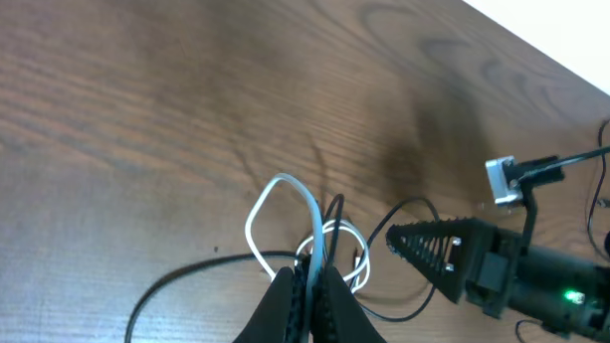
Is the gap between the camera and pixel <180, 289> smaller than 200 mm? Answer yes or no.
no
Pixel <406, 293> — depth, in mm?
By my estimate, pixel <406, 293> is 414 mm from the camera.
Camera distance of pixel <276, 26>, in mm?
The distance between the camera and pixel <276, 26> comes out to 351 mm.
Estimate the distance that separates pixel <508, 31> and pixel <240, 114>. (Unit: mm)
A string stretched from pixel <508, 31> to pixel <240, 114> would measure 498 mm.
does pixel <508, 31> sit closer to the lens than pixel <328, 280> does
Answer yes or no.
no
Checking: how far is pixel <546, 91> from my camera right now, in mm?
The estimated depth of pixel <546, 91> from the camera is 586 mm.
